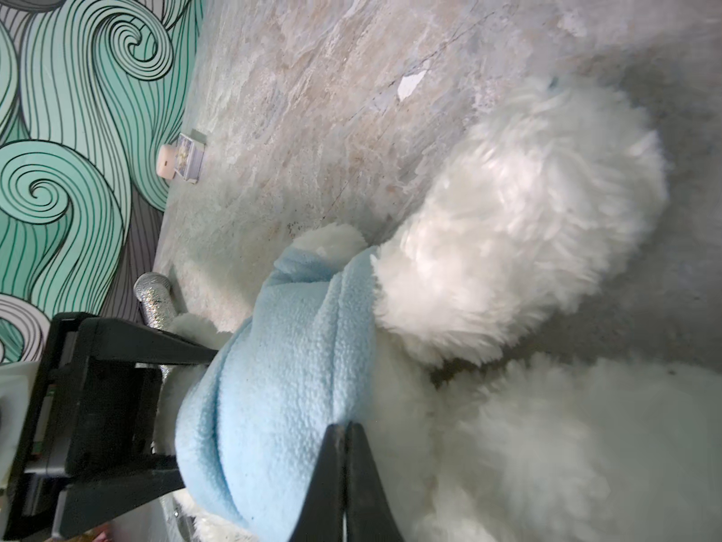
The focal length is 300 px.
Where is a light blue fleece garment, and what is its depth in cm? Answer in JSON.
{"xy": [284, 382], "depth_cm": 10.7}
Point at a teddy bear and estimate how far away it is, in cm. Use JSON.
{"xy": [546, 448], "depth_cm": 8.8}
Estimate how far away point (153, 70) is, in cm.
58.3
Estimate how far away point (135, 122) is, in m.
0.590
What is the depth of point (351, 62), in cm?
23.7
